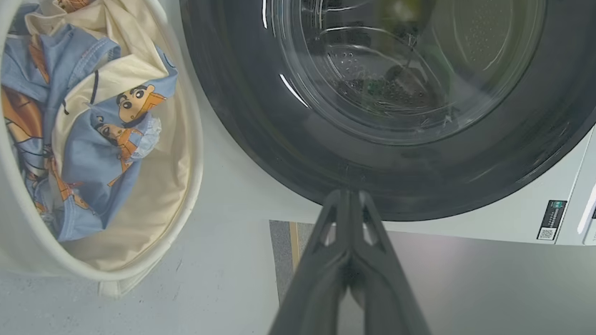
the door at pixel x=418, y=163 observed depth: 0.413 metres
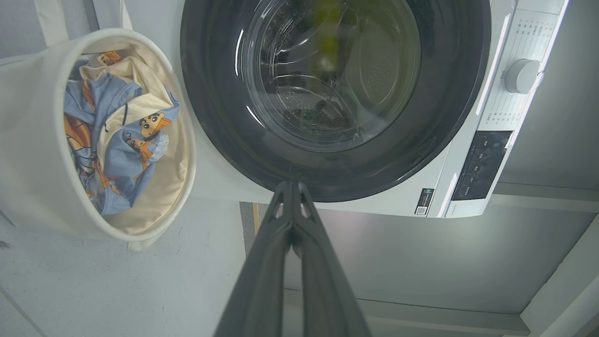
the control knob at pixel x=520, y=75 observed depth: 0.353 metres
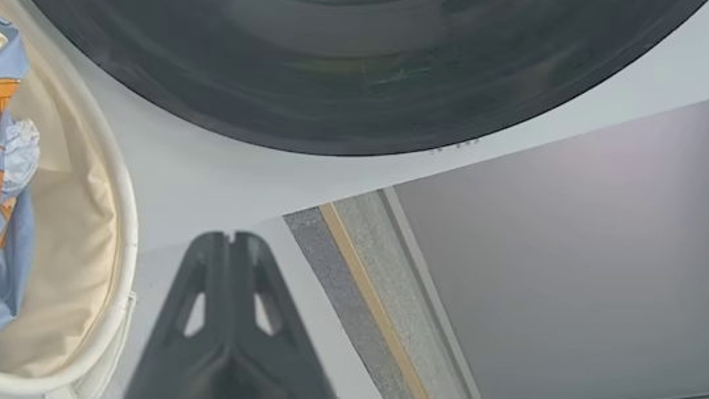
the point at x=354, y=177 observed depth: 0.518 metres
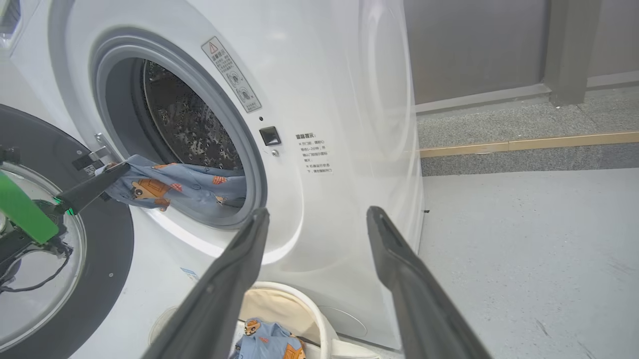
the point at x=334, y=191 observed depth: 0.270 metres
